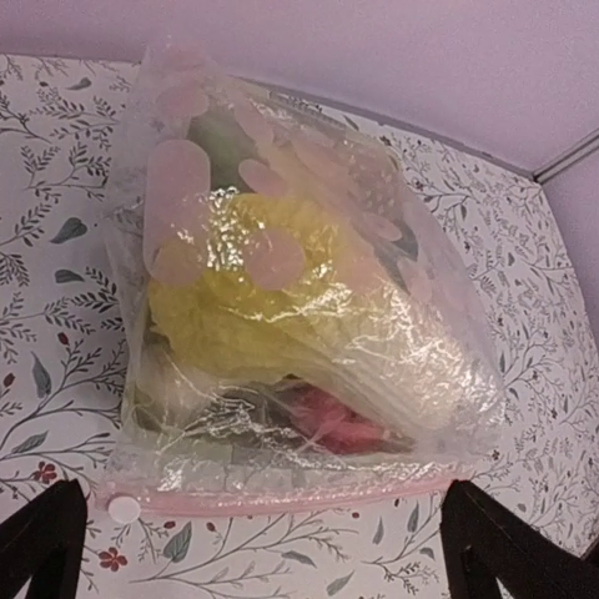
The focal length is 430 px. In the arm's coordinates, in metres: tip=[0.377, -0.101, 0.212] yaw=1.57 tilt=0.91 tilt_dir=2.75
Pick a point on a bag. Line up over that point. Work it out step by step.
Bag: at (311, 371)
Spot straight below the gripper: (163, 480)
Offset right in the picture ≈ 0.061 m
Offset up in the picture ≈ 0.052 m
Picture right, in the arm's axes = (cos(yaw), sin(yaw)) = (cos(1.57), sin(1.57)) = (0.001, 1.000)
Picture up, in the arm's axes = (-sin(yaw), cos(yaw)) = (-1.000, 0.001)
Move = offset right × picture right + offset up × picture up = 0.061 × (0.001, 1.000) + 0.052 × (-1.000, 0.001) = (-0.052, 0.061) m
Target = tip + move = (0.377, -0.101) + (-0.052, 0.061) = (0.325, -0.040) m
Distance to move = √((-0.052)² + 0.061²) = 0.080 m
Already lined up (within 0.02 m)? 0.080 ≥ 0.02, so no
